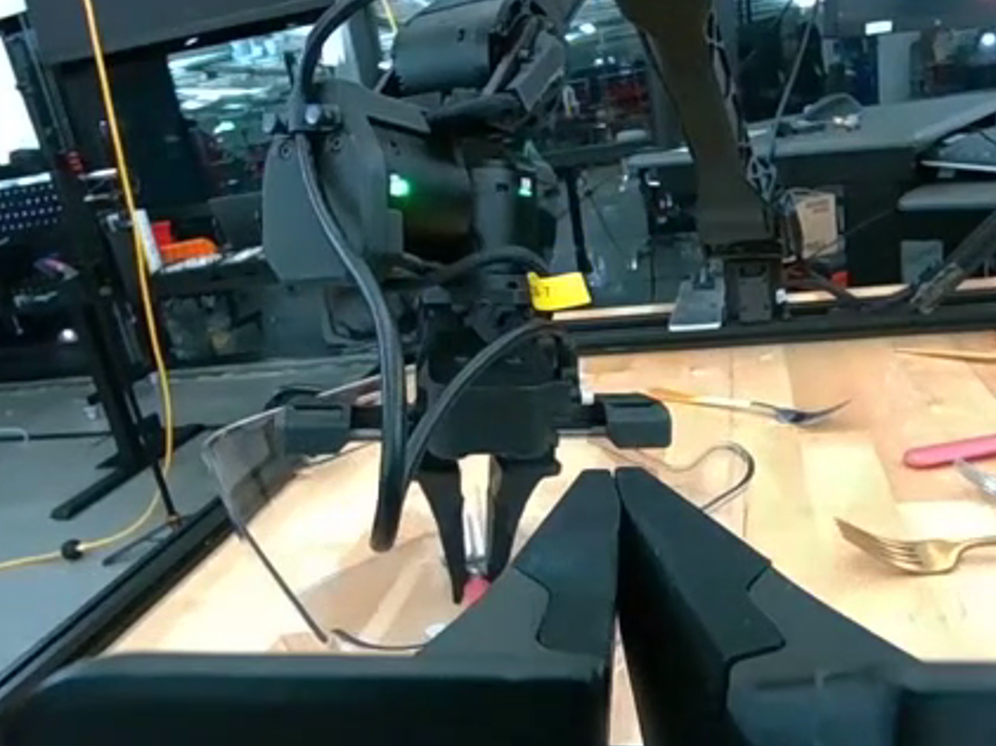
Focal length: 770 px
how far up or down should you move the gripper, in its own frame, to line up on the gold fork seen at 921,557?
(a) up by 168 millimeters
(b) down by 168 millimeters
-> b
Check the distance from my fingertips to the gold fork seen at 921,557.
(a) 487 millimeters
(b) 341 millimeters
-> b
